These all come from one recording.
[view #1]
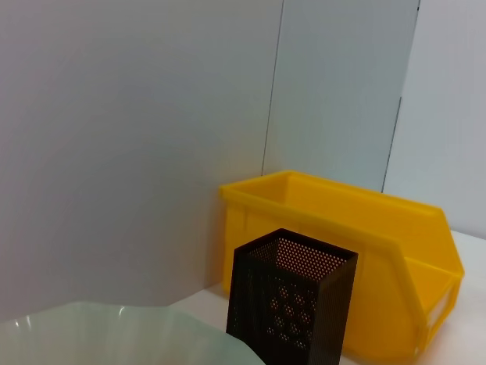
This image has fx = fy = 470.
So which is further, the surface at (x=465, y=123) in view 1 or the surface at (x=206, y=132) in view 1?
surface at (x=465, y=123) in view 1
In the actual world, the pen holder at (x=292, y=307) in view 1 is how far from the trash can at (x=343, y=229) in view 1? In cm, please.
10.4
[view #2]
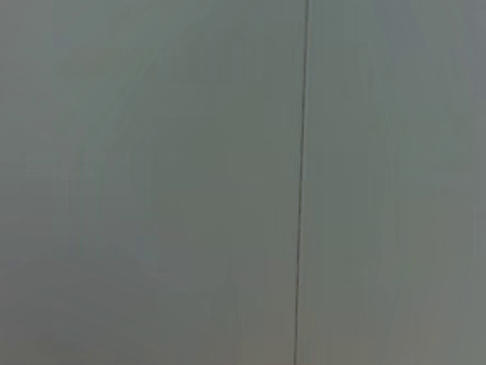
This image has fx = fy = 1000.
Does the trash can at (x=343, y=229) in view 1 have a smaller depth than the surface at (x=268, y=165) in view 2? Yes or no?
yes
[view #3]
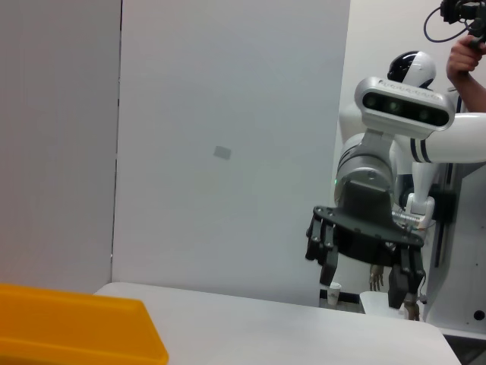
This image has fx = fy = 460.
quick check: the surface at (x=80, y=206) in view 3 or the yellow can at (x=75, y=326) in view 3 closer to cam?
yellow can at (x=75, y=326) in view 3
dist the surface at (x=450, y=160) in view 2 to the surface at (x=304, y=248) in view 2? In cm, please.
21.5
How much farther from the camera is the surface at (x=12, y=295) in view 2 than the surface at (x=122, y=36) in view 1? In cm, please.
8.9
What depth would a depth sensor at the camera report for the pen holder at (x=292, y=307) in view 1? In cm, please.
33.4
